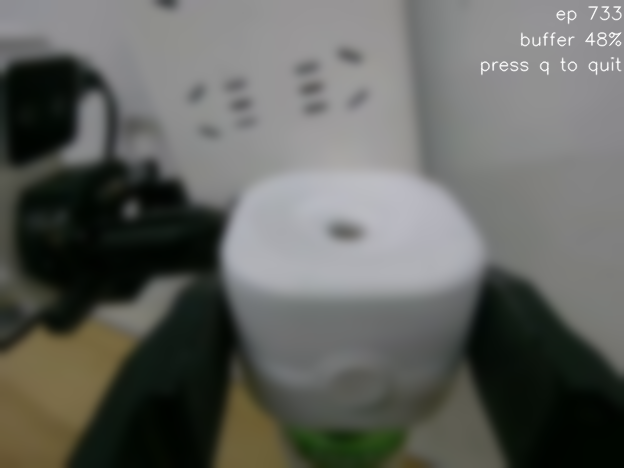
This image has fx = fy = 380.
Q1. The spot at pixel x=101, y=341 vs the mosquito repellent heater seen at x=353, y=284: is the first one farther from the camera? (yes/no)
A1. yes

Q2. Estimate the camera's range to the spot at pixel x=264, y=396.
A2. 3 in

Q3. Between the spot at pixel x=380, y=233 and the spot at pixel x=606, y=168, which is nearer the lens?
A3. the spot at pixel x=380, y=233

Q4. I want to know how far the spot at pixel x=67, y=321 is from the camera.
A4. 5 in

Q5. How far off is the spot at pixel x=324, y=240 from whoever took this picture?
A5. 3 in

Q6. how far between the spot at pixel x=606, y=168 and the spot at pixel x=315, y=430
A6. 6 in

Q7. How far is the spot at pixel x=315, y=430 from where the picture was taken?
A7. 3 in

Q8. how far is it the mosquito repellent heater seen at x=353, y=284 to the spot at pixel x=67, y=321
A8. 5 in

